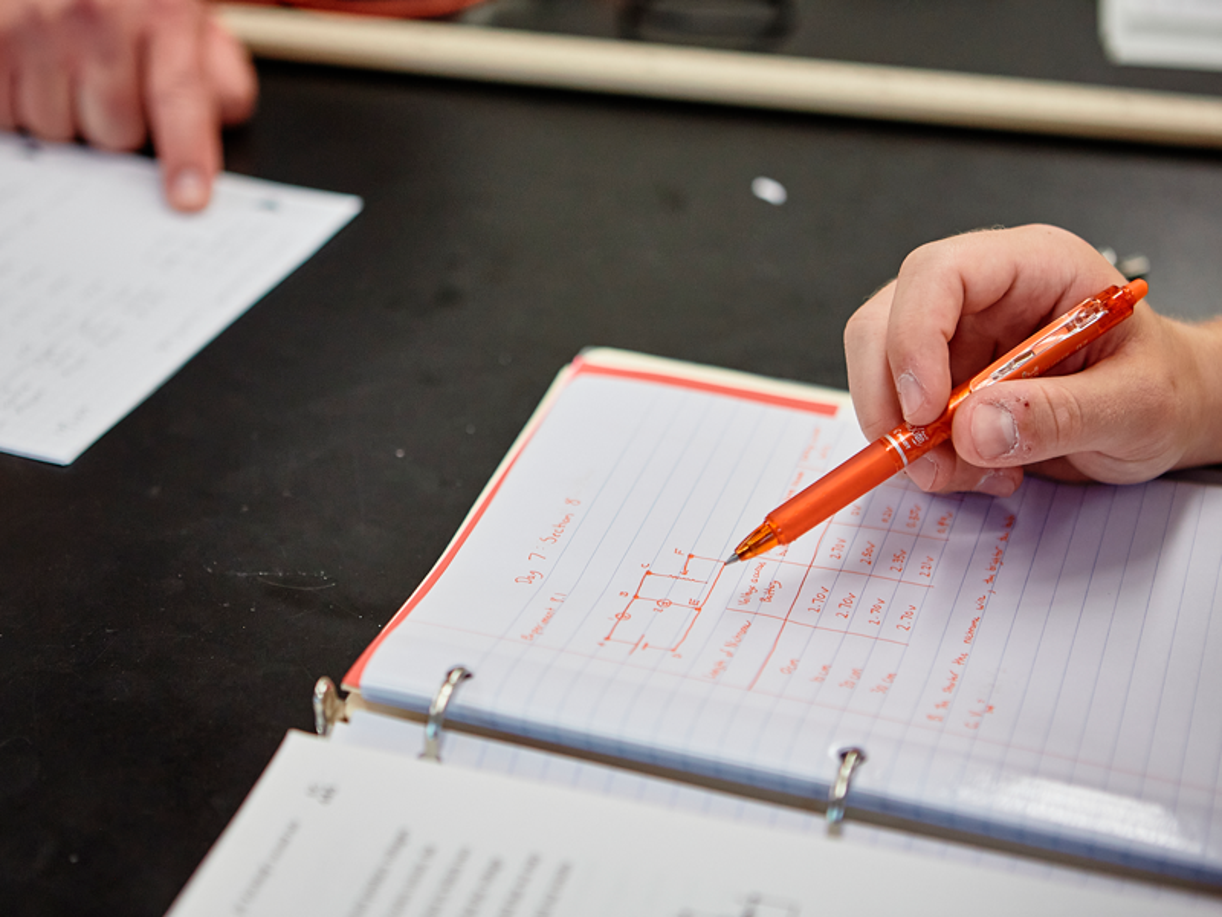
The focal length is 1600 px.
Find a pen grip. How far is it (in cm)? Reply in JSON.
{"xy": [834, 491], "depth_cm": 41.7}
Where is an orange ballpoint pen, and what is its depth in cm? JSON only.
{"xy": [940, 430], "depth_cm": 42.5}
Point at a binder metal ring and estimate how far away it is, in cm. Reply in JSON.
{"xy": [440, 712], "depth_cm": 38.3}
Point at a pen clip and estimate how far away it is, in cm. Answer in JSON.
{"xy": [1050, 340], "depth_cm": 42.6}
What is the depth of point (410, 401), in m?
0.511
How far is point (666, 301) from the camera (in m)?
0.559
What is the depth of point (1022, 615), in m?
0.410
